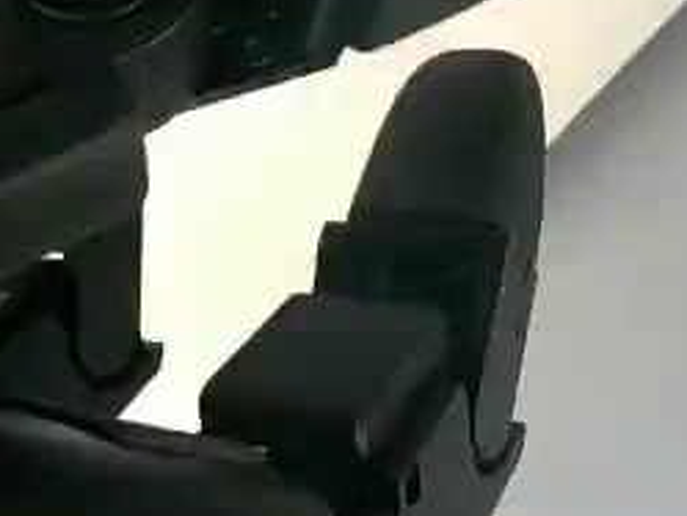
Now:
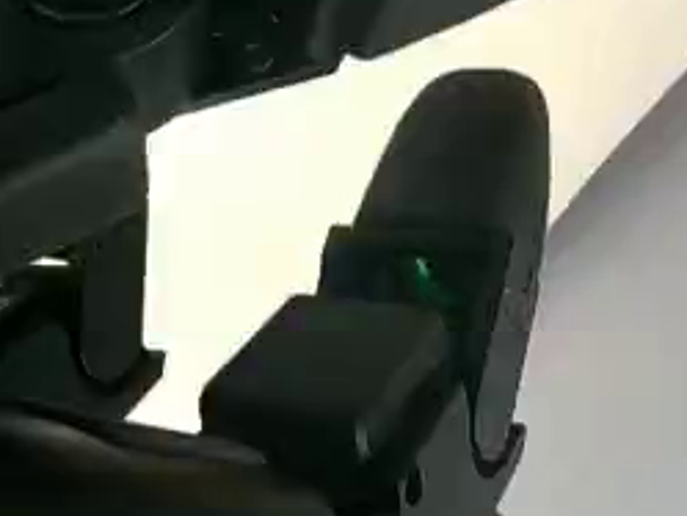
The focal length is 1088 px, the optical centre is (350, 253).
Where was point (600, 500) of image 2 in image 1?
[583, 497]
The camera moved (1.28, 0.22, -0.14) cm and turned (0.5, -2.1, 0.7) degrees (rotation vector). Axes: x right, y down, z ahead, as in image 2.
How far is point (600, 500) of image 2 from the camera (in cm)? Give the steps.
Same point in image 1: (583, 497)
Lens distortion: small
With the camera's turn undone = (583, 497) rotated by (-0.5, 2.1, -0.7) degrees = (629, 506)
Shift in x = 629 - 600 = 29 px
Pixels from centre = 629 - 350 = 279 px
Depth = (focal length * move right - pixels from centre * move ahead) / shift = (1088 * 1.28 - 279 * (-0.14)) / 29 = (1392.64 - (-39.06)) / 29 = 1431.7 / 29 = 49.4 cm
